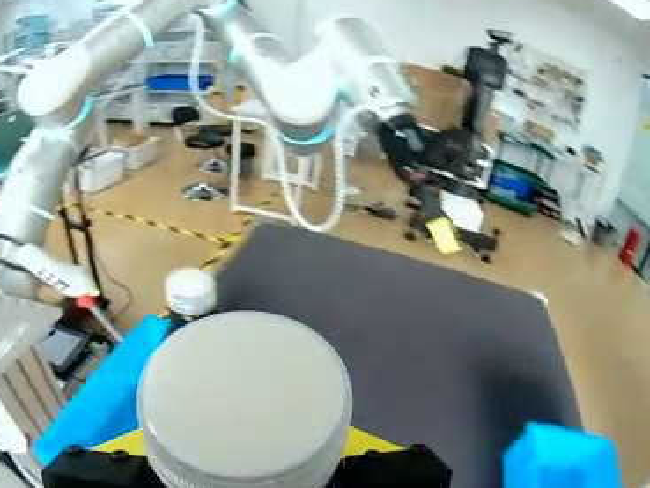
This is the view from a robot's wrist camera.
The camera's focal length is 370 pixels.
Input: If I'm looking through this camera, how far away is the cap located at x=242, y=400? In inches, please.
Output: 2.8 in, roughly.
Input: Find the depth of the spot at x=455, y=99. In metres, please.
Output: 3.436 m from the camera.
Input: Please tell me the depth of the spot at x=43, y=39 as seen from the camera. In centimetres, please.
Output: I'd estimate 363.7 cm.
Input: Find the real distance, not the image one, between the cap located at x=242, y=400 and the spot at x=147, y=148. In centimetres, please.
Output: Around 338.9 cm, point to point.
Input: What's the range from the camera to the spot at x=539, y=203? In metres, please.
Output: Roughly 3.630 m from the viewpoint.
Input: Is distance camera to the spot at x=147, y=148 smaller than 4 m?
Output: yes
